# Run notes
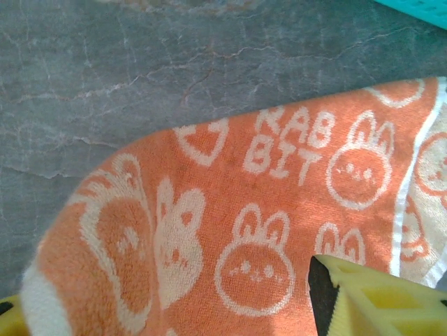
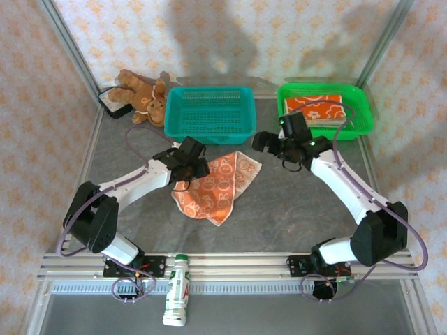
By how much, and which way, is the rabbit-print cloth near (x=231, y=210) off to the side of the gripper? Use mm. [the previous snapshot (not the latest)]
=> Right 4 millimetres
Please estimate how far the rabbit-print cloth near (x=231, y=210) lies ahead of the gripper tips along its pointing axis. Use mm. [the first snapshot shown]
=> Around 71 millimetres
